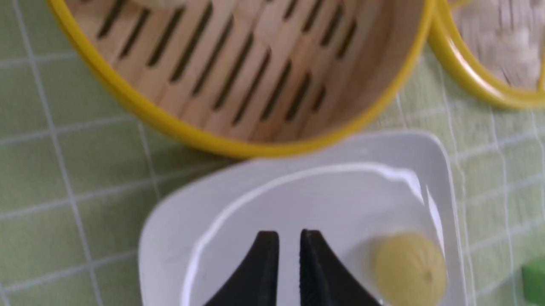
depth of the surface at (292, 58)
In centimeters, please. I'd say 27.2 centimeters.
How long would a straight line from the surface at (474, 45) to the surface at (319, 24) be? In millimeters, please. Best guess: 138 millimeters.
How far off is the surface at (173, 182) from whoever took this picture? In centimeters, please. I'd estimate 25.5 centimeters.
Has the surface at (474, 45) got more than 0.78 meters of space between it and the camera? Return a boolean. False
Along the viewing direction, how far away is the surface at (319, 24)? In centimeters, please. 27.7 centimeters from the camera.
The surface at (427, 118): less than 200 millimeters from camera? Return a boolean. False
